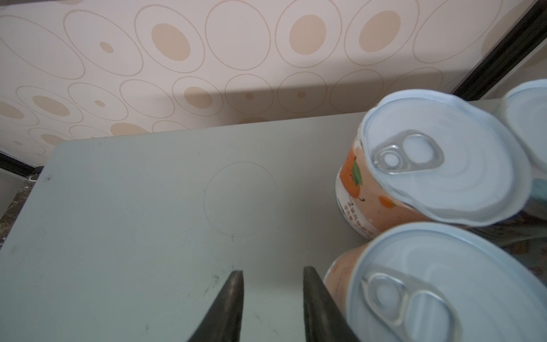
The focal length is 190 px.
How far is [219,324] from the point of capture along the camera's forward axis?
2.39 inches

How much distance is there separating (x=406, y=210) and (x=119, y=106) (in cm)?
55.8

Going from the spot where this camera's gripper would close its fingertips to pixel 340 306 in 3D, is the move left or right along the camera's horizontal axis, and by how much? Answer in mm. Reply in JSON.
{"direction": "right", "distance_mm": 26}

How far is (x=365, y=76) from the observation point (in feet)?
1.199

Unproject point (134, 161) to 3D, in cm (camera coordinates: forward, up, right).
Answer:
(17.5, 0.6, -12.7)

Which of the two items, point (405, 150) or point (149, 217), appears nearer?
point (405, 150)

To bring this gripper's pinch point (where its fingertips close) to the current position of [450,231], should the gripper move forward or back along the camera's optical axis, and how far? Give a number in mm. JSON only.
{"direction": "back", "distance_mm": 17}

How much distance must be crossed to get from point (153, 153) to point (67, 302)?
11.2cm

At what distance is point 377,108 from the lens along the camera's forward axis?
4.29 inches

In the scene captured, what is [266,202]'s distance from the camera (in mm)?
152

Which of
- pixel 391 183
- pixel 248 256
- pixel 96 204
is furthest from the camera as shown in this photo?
pixel 96 204

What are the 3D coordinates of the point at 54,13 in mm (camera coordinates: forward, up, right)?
(279, 212, -319)

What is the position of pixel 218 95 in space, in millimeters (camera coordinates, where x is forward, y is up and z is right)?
(409, 145, -116)

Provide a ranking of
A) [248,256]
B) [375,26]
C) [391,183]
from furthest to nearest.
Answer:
[375,26] > [248,256] > [391,183]

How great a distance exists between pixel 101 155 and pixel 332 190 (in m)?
0.212

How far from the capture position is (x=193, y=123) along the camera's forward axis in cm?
48.3

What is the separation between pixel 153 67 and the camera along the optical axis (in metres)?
0.353

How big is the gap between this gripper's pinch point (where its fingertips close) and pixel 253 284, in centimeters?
4.1

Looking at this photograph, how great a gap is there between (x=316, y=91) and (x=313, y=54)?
76 millimetres

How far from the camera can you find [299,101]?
1.371 ft

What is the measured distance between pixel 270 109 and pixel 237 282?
398 millimetres

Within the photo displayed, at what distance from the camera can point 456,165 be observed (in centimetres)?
9.2

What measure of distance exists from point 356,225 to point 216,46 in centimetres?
33.2

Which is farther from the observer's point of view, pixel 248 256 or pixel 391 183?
pixel 248 256

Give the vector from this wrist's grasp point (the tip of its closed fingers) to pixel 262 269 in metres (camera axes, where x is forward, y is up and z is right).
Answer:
(0.036, -0.014, -0.006)

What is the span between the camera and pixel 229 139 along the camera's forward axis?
0.181 meters

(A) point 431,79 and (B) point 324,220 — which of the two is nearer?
(B) point 324,220
